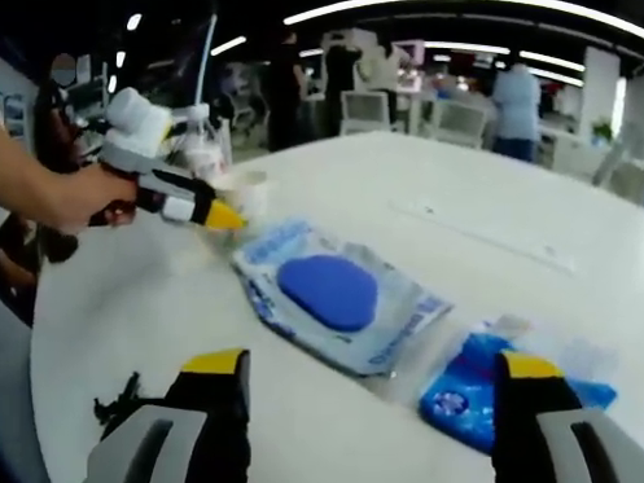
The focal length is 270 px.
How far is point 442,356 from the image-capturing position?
186 millimetres

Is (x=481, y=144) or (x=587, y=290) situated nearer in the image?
(x=587, y=290)

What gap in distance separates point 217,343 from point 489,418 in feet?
0.71

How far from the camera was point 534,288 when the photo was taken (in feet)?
0.76

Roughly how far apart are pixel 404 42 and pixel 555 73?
11.152 ft

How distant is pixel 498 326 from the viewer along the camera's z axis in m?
0.14

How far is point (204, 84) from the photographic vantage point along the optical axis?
52.6 cm

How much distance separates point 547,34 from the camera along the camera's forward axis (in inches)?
102.17

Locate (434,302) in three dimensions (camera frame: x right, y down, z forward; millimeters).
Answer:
(94, 53, 215)

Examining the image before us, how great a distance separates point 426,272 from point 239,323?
0.20 meters

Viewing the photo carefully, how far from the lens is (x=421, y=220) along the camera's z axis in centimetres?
37.5

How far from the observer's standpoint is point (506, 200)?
427 mm

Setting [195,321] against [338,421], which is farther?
[195,321]

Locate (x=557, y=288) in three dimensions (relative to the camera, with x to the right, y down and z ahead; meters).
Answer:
(0.263, 0.057, 0.223)

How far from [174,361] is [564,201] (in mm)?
718

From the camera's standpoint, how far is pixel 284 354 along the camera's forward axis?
8.06 inches
